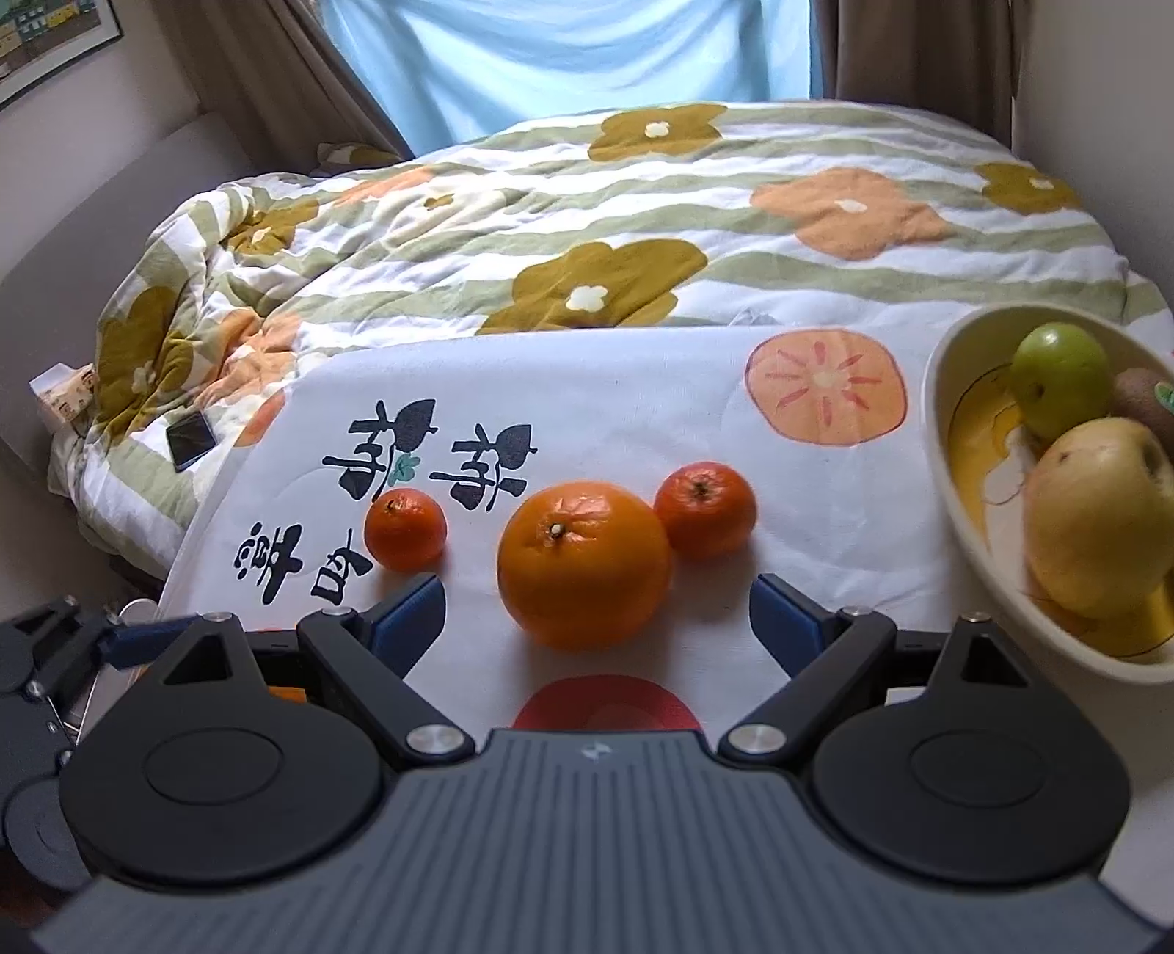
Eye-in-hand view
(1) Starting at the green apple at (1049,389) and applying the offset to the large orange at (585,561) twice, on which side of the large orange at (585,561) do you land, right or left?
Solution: Left
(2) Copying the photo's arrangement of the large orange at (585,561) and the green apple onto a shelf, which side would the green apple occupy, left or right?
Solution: Right
